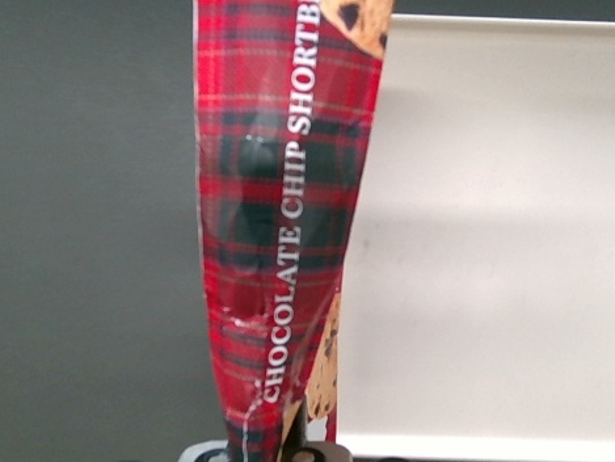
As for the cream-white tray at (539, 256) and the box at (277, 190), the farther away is the cream-white tray.
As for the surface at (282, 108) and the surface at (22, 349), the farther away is the surface at (22, 349).
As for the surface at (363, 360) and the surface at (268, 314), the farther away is the surface at (363, 360).
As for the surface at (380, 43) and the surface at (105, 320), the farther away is the surface at (105, 320).
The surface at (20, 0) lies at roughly 29.7 centimetres from the camera.
